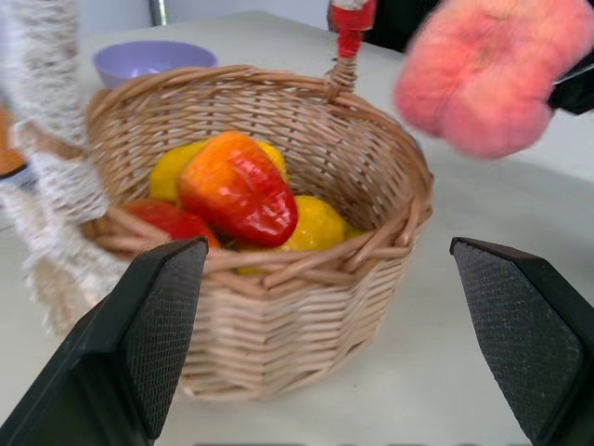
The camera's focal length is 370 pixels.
Measured from the camera, is the point at (122, 96) farther than the point at (370, 210)? (yes/no) -> no
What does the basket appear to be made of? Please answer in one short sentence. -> The basket appears to be made of woven wicker.
Which of the point at (306, 324) or the red-orange mango-like fruit located at (239, 191) is the shorter distance from the camera? -> point at (306, 324)
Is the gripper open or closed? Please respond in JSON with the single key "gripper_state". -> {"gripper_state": "open"}
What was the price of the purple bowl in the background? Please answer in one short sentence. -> The price of the purple bowl cannot be determined from the photo.
